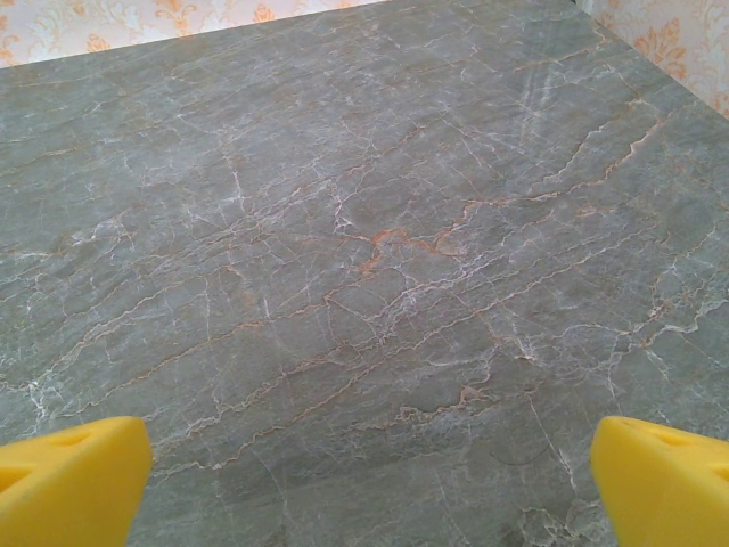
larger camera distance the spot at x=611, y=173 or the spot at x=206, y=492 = spot at x=611, y=173
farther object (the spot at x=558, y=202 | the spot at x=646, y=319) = spot at x=558, y=202
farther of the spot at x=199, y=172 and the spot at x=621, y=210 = spot at x=199, y=172
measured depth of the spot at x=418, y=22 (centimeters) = 34.6
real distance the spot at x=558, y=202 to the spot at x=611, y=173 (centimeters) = 3.7
